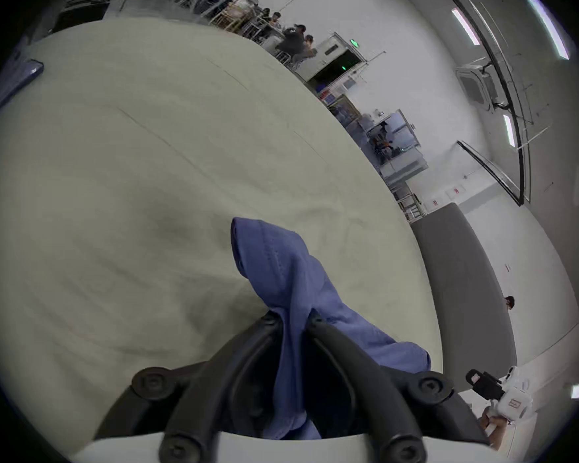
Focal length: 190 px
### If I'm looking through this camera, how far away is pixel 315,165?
37.5 centimetres

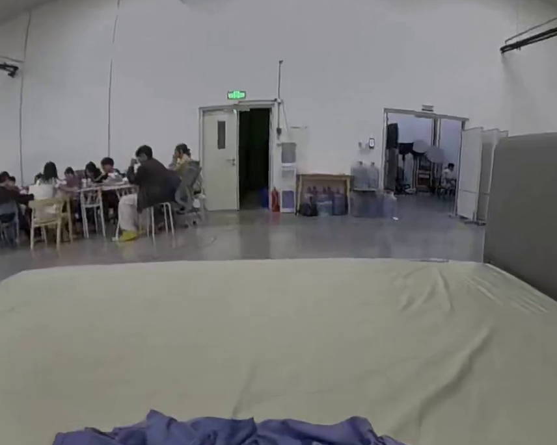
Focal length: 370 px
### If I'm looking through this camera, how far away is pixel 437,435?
37.8 centimetres

